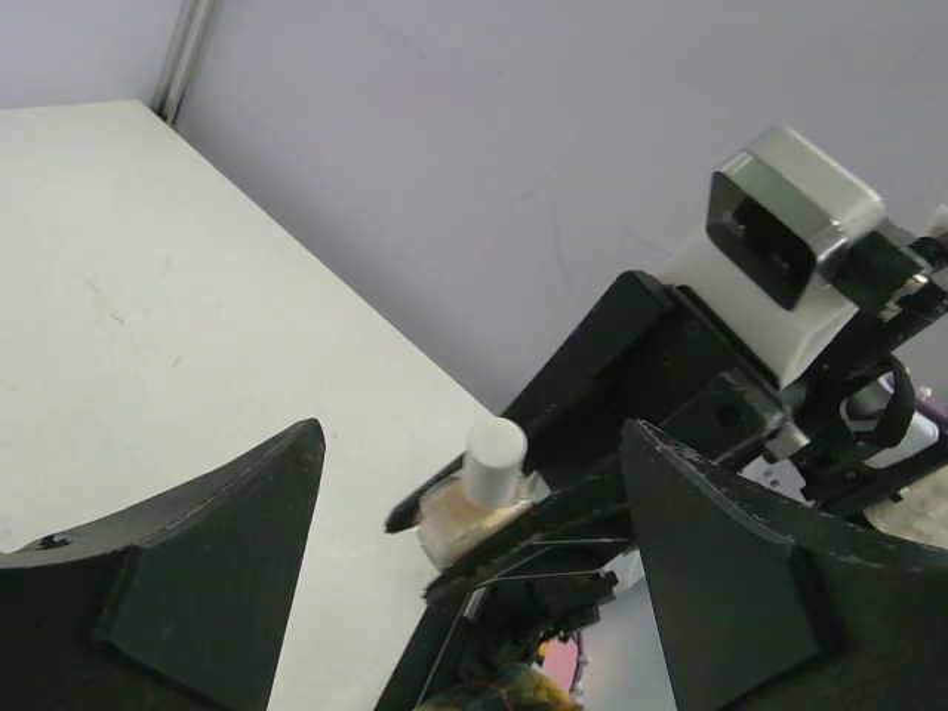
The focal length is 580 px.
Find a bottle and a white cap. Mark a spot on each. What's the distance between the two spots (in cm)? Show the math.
Bottle: pixel (479, 499), depth ≈ 17.2 cm
White cap: pixel (495, 455), depth ≈ 15.6 cm
Difference across the image ≈ 1.6 cm
Depth difference = 17.2 − 15.6 = 1.6 cm
Distance = √(difference across the image² + depth difference²) = √(1.6² + 1.6²) = 2.3 cm
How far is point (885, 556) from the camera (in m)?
0.066
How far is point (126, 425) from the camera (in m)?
0.500
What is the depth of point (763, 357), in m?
0.194
